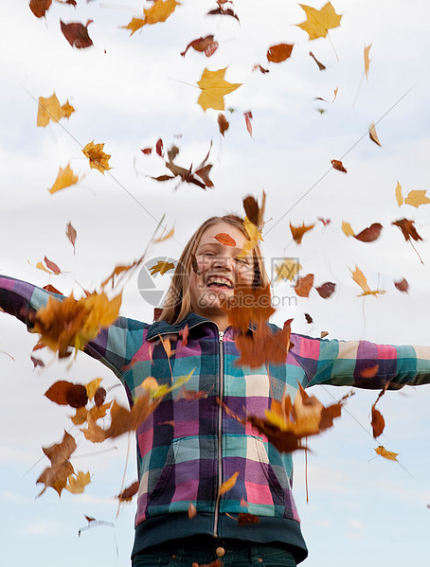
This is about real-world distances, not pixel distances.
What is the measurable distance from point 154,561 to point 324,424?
681mm

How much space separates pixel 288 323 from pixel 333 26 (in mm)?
1199

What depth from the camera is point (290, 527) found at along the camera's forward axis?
1.97m

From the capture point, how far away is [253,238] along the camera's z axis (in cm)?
249

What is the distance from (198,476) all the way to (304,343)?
713 mm

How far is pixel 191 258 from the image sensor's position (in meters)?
2.48

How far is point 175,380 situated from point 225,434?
0.27 metres

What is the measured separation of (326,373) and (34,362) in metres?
1.20

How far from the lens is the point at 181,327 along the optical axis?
2.31 m

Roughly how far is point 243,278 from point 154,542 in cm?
105

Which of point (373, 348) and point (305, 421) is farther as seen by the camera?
point (373, 348)

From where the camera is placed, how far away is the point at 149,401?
80.2 inches

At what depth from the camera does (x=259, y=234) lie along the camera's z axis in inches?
96.8

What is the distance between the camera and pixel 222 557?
1846 millimetres

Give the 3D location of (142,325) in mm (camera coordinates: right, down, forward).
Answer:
(-287, 165, 2390)

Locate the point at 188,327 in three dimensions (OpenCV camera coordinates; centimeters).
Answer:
(-10, 17, 228)

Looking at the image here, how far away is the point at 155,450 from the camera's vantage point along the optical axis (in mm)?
2057

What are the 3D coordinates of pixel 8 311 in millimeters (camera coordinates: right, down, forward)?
(-752, 103, 2195)

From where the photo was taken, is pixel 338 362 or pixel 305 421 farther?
pixel 338 362

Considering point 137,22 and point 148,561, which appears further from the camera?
point 137,22

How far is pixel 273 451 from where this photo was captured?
2.08 meters
